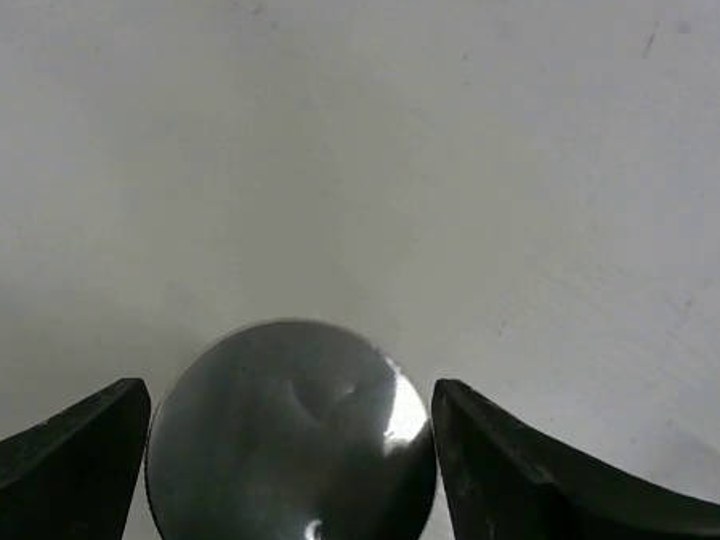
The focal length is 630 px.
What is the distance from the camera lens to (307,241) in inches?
11.10

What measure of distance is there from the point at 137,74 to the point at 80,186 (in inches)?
2.32

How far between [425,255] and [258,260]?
0.249 feet

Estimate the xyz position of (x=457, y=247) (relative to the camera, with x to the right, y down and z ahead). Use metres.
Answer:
(0.044, -0.010, 0.294)

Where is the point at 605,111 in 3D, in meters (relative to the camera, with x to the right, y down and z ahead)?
(0.120, -0.077, 0.325)

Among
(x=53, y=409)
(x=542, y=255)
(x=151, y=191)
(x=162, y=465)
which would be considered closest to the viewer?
(x=162, y=465)

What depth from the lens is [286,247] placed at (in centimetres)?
28.0

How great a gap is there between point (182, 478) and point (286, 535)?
0.88 inches

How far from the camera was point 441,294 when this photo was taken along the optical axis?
287 mm

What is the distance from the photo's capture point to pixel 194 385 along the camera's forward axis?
0.116 meters

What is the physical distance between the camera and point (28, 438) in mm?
98

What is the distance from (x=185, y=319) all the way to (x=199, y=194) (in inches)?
2.24

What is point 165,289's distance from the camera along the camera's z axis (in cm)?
26.6

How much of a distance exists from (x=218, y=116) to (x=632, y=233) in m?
0.203

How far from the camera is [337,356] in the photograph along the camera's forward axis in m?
0.121

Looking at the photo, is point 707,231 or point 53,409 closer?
point 53,409

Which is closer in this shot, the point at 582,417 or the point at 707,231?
the point at 582,417

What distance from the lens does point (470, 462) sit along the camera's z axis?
0.116 metres

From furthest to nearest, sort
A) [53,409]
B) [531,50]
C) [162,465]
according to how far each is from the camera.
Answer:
[531,50] → [53,409] → [162,465]

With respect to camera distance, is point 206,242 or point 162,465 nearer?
point 162,465

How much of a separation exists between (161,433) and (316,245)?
175 millimetres

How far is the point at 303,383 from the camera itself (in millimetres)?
118

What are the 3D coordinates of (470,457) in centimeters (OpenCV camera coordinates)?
(2.1, 3.5, 11.6)
